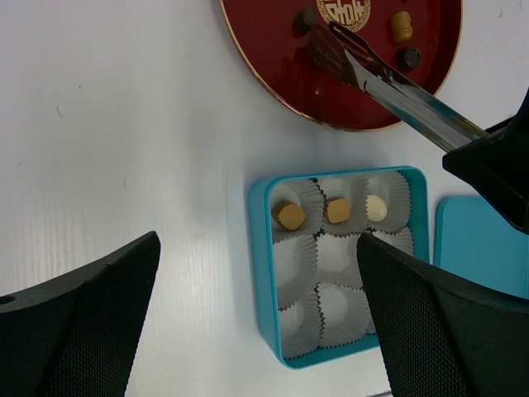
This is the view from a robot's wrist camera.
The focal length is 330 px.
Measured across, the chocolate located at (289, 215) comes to 3 centimetres.
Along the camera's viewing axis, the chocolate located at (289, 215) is 33 centimetres out.
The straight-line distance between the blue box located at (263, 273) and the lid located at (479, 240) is 33 centimetres.
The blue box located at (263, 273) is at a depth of 31 centimetres.
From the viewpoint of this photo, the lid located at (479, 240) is 45 centimetres away.
